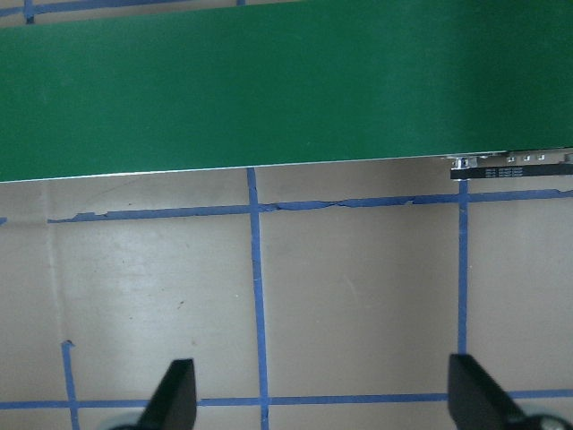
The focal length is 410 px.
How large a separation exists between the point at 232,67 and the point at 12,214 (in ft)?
1.09

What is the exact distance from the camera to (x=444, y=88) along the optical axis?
388 millimetres

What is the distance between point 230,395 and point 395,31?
45.1cm

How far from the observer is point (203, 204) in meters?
0.49

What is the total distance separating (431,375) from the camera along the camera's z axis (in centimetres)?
50.0

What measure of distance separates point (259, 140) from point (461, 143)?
0.632ft

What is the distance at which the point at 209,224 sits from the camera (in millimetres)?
489

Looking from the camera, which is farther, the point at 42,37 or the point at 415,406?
the point at 415,406

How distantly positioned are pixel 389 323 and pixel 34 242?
44.1cm

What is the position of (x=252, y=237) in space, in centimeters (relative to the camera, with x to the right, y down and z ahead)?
(-4.5, 2.8, 48.9)

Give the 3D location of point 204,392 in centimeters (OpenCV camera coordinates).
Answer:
(-10.7, 22.3, 51.8)

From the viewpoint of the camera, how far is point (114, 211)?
0.49m

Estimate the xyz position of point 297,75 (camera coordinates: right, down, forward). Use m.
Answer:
(0.007, -0.132, 0.393)

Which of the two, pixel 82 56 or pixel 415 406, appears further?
pixel 415 406

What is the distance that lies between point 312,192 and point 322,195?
1.2cm

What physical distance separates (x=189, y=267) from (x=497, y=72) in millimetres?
387

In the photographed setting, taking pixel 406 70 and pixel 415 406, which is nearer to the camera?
pixel 406 70

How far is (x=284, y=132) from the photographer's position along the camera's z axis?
39.9cm

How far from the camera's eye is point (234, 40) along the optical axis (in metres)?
0.39

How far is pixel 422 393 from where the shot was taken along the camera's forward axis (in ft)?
1.65

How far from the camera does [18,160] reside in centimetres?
41.5
